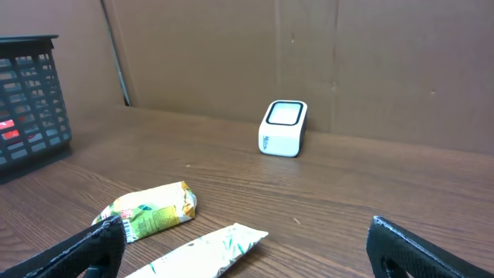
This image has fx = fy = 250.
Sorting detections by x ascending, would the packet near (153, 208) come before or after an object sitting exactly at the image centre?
before

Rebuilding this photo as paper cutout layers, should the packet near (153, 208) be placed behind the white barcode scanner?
no

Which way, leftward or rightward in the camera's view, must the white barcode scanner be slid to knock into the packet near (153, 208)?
leftward

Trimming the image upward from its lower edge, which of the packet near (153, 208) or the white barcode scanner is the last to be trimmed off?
the white barcode scanner

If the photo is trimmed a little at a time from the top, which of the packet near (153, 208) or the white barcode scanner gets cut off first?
the white barcode scanner

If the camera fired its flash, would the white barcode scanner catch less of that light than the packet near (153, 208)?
yes

